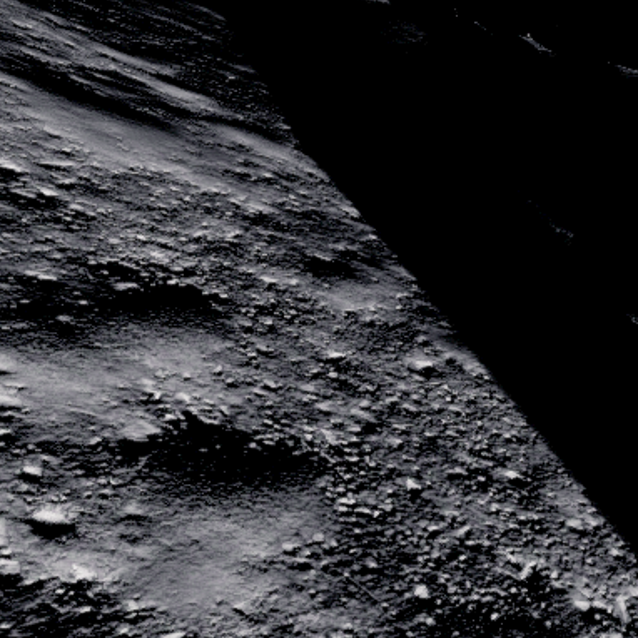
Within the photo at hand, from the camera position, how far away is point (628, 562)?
220cm

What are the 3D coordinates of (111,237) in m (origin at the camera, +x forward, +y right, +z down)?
(3.13, -1.10, -0.41)

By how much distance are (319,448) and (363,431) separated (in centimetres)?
27

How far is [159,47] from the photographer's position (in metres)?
7.76

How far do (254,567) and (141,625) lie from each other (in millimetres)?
368

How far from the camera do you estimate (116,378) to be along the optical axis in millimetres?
2211

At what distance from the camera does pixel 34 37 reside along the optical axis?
20.1 feet

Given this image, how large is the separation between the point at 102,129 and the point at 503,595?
4.28 m

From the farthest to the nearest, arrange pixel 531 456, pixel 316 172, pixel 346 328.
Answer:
pixel 316 172 > pixel 346 328 > pixel 531 456

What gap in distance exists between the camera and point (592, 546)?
2213 millimetres

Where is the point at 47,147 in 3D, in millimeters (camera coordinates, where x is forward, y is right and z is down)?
(3839, -1701, -1057)

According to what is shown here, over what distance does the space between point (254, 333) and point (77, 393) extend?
3.07 feet

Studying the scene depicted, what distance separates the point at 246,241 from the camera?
3685 millimetres

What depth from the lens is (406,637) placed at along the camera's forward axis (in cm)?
159

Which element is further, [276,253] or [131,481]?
[276,253]

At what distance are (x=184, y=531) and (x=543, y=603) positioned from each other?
137 cm

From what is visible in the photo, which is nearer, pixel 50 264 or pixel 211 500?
pixel 211 500

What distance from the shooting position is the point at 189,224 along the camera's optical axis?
360 cm

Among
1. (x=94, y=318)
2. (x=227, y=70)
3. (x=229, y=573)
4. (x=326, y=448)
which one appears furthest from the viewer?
(x=227, y=70)

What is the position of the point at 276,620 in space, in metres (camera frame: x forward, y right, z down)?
(1.52, -0.13, 0.90)

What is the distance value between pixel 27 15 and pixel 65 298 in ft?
18.8

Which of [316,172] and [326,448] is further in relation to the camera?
[316,172]

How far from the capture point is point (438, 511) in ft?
6.92
